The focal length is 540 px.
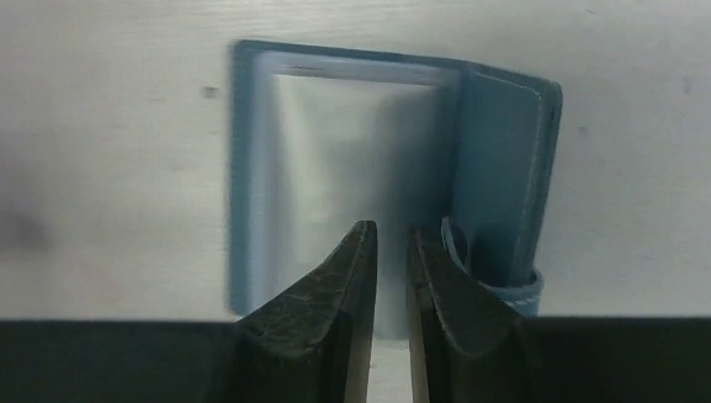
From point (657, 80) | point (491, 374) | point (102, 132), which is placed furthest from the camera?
point (102, 132)

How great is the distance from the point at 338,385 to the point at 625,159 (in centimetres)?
15.3

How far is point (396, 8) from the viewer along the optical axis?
0.573 feet

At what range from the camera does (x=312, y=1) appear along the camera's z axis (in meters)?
0.177

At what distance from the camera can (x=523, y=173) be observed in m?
0.131

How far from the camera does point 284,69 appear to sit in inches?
7.27

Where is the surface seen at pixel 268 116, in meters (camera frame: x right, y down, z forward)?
(-0.030, -0.030, 0.190)

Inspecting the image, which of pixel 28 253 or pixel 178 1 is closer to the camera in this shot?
pixel 178 1

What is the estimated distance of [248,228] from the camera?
0.205m

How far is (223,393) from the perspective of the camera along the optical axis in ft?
0.119

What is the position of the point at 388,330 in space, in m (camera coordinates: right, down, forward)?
(0.013, 0.050, 0.209)

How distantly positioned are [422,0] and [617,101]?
7.6cm

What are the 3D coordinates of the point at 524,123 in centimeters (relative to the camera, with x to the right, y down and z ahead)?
(4.3, -2.0, 13.3)

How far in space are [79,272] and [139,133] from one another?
63 millimetres

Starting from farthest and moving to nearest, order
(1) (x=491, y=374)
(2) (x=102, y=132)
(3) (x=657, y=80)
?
(2) (x=102, y=132), (3) (x=657, y=80), (1) (x=491, y=374)

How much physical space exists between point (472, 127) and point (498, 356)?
0.133 m

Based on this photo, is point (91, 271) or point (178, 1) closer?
point (178, 1)

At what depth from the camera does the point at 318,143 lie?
189 mm

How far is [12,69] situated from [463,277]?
0.182 m

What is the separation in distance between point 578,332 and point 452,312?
52 mm

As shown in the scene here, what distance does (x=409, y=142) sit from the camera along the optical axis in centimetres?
18.5

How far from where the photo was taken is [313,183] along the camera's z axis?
0.194 metres
